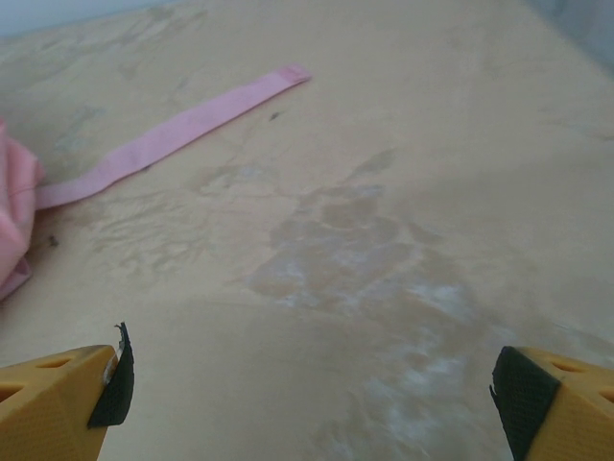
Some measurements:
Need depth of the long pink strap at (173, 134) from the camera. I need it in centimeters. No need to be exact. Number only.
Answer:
27
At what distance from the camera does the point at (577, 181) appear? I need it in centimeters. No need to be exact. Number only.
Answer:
20
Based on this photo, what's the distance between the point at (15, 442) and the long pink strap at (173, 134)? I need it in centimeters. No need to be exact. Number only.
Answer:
24
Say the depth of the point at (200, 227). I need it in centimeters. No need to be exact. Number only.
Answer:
22
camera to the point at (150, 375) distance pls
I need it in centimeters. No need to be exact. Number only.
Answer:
17
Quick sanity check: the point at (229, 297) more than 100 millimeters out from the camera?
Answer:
Yes.
